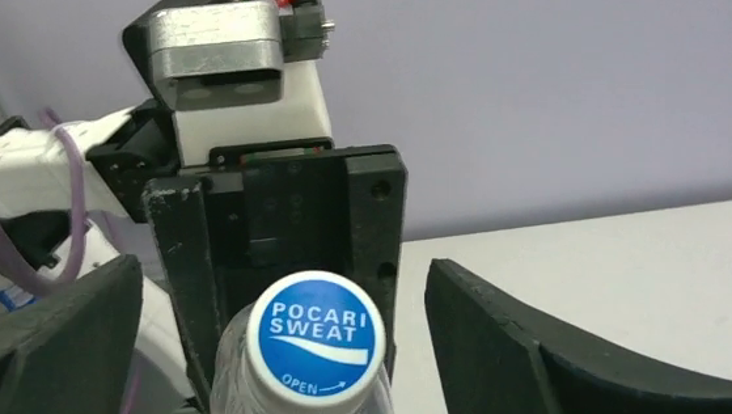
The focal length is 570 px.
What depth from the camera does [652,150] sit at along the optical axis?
32.35 inches

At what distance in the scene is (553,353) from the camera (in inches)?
3.51

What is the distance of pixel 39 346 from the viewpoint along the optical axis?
0.278 ft

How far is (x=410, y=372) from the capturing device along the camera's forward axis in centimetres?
71.1

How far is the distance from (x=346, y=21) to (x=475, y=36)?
5.95 inches

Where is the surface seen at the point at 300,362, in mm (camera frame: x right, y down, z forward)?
(-13, 31, 113)

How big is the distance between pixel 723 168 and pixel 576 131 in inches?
9.65

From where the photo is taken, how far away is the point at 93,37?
59.2 cm

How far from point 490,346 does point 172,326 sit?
0.474 meters

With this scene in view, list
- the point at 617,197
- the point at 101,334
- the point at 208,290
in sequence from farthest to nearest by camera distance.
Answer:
1. the point at 617,197
2. the point at 208,290
3. the point at 101,334

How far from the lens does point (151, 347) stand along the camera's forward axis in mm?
523

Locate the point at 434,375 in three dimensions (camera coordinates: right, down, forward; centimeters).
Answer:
(8.0, 20.4, 70.8)

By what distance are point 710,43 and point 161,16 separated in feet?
2.405

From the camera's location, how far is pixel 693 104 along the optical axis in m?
0.777

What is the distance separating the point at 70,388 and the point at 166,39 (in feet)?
0.366

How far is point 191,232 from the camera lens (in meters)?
0.201

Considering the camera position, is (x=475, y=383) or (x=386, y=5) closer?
(x=475, y=383)

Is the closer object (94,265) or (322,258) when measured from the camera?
(322,258)

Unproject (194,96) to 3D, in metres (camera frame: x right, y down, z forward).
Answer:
(-0.058, -0.038, 0.187)

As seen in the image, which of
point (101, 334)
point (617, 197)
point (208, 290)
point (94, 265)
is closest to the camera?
point (101, 334)

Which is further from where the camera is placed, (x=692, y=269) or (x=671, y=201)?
(x=671, y=201)

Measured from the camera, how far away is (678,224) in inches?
34.05

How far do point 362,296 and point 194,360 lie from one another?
118 millimetres
